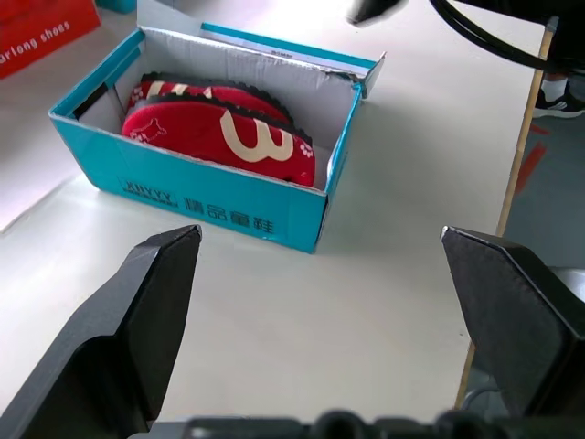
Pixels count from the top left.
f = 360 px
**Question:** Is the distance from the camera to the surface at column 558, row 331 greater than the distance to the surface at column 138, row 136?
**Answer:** No.

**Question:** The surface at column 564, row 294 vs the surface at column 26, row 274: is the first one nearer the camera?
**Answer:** Yes.

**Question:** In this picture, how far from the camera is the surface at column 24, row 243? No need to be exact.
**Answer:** 282 millimetres.

